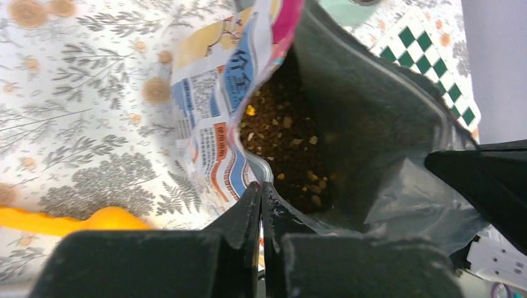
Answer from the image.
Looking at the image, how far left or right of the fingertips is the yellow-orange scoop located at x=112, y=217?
201 mm left
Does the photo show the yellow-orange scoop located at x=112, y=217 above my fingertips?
no
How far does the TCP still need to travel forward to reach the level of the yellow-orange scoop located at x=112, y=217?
78 mm
